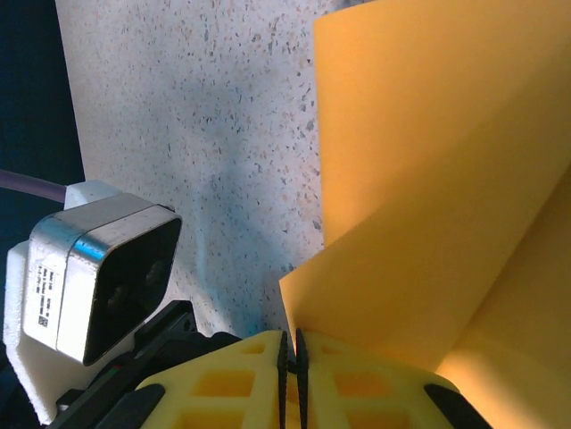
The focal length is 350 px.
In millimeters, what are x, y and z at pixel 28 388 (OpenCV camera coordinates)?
(-84, 55, 112)

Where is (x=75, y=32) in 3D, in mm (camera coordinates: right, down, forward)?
(-253, -221, 413)

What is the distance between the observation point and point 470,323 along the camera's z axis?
8.2 centimetres

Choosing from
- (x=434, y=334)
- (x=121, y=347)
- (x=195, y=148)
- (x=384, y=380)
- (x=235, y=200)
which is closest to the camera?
(x=384, y=380)

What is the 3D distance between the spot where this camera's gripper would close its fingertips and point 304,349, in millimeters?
16

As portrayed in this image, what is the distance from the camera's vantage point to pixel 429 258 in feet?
0.273

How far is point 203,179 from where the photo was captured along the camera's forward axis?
0.198m

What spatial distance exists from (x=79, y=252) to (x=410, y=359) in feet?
0.295

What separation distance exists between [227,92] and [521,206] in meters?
0.131

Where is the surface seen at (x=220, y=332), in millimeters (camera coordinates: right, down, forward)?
(-29, 50, 153)

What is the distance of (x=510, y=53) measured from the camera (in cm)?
6.2

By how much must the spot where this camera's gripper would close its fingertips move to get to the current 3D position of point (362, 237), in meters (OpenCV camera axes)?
(0.019, -0.029, 0.002)

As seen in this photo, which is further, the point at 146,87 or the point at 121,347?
the point at 146,87

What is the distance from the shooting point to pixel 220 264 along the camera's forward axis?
7.86 inches

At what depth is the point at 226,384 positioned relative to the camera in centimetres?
7.0

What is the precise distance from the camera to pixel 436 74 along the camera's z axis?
7.3cm

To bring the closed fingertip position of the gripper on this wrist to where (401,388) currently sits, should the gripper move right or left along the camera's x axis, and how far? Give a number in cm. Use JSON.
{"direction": "right", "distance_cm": 1.9}

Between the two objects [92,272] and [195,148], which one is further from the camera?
[195,148]

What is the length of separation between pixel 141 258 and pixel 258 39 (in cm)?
9.3

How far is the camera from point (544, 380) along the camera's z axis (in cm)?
7.5

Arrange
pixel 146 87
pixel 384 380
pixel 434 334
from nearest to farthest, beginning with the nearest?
pixel 384 380 < pixel 434 334 < pixel 146 87

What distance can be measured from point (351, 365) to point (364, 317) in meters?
0.024

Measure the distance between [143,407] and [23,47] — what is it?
0.642 metres

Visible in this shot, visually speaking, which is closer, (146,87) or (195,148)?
(195,148)

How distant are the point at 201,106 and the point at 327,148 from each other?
0.341 ft

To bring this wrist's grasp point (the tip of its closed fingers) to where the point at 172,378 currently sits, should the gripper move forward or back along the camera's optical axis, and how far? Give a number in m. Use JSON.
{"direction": "back", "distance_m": 0.028}

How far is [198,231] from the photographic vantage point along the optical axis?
8.59 inches
